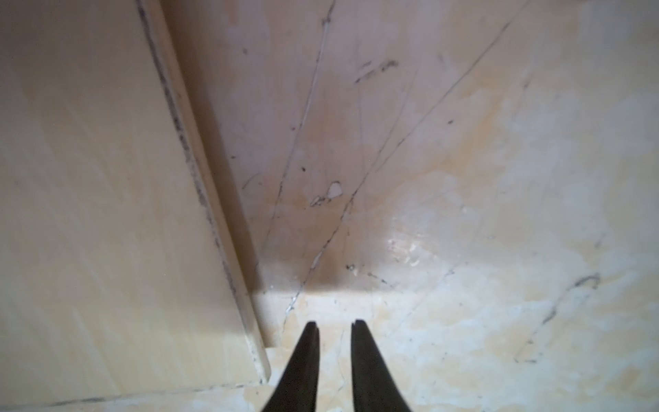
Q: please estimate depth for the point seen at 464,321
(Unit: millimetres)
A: About 118 millimetres.
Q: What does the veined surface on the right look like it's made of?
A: Marble or marble-look tile
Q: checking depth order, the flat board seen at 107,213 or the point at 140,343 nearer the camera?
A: The flat board seen at 107,213 is nearer.
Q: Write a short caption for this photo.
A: Pale board on a marbled surface
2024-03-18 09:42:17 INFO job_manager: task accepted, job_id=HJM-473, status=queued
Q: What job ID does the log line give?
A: The job ID in the log line is HJM-473.
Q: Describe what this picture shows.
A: A blurry view past two dark gripper fingers shows a pale, flat panel with worn edges on a cream, marbled surface with dark streaks.
